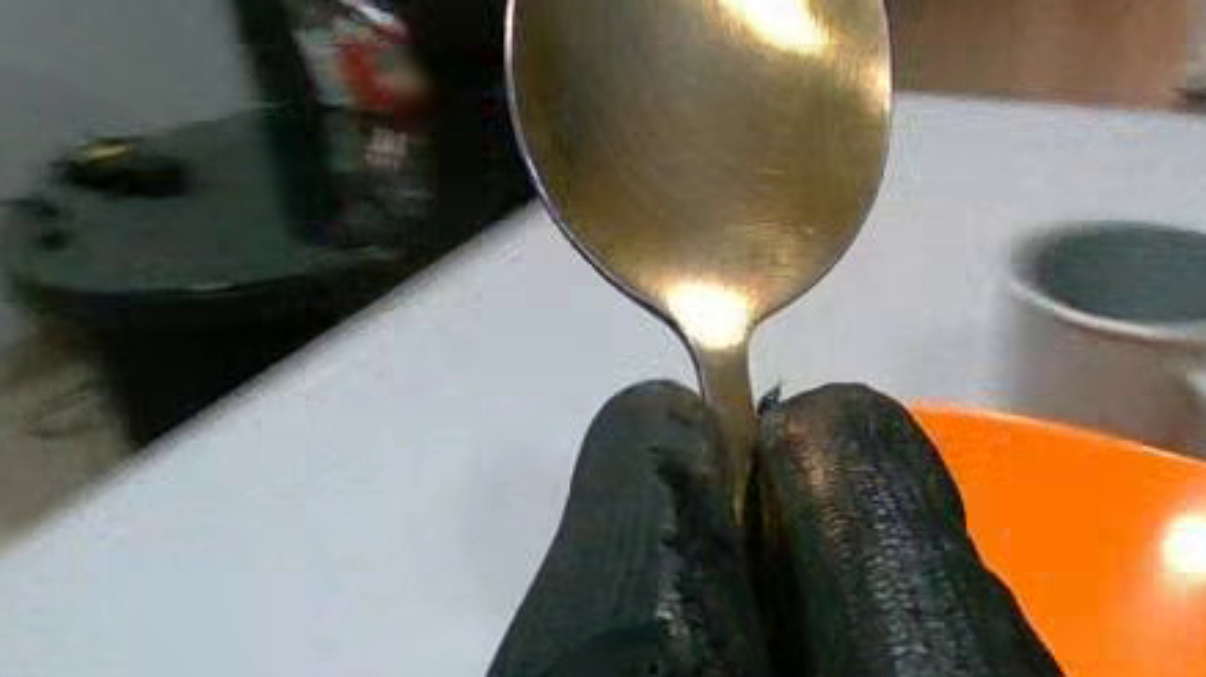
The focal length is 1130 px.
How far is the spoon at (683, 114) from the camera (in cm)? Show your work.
Real size ≈ 4.0 cm
Endpoints: (519, 138), (890, 85)
Size in pixels = √((890 - 519)² + (138 - 85)²) = 375 px
Distance from the camera = focal length × real size / size in pixels = 1130 × 4.0 / 375 = 12.1 cm
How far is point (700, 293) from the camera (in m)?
0.11
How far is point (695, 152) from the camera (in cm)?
11.4
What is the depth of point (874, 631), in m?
0.07
